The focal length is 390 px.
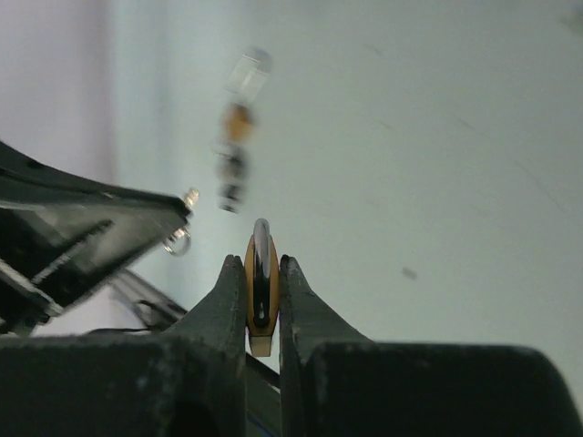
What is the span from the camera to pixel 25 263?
0.180m

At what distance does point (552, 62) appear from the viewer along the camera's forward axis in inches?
7.99

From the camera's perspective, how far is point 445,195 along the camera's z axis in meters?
0.250

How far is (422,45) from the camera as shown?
0.823ft

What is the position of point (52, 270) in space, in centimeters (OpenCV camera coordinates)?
(-11.9, 2.6, 18.7)

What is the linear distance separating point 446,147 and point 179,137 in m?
0.355

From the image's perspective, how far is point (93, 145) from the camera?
713 millimetres

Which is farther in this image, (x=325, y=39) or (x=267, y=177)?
(x=267, y=177)

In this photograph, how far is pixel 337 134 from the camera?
308 mm

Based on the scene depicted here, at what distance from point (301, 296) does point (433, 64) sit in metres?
0.204

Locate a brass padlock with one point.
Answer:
(261, 299)

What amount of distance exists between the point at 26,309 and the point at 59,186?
64mm

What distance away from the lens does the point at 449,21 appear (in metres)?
0.237

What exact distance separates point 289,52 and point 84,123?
522mm

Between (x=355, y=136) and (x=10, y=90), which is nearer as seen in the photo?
(x=355, y=136)

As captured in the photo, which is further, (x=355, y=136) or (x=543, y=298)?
(x=355, y=136)

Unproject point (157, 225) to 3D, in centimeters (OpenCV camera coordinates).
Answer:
(-6.5, 0.3, 18.4)

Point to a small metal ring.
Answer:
[177, 243]

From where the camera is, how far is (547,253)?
0.213 meters
